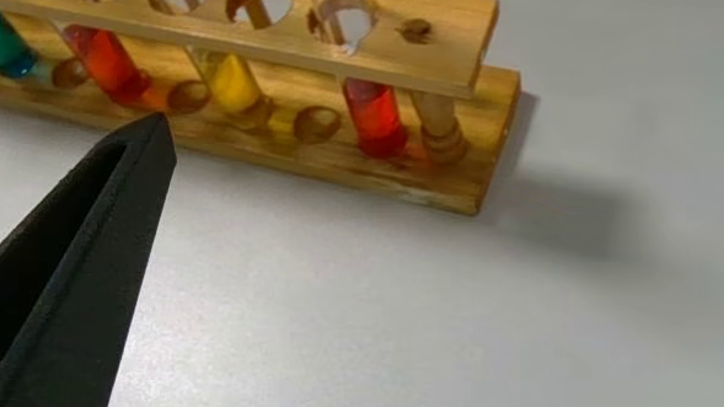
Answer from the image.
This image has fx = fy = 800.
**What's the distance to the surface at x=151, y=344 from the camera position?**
306 millimetres

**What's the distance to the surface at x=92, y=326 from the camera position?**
97 millimetres

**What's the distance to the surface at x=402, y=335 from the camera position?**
289 millimetres

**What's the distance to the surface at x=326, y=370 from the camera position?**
288 millimetres

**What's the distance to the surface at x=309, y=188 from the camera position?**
325 millimetres

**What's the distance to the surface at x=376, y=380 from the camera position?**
283 millimetres

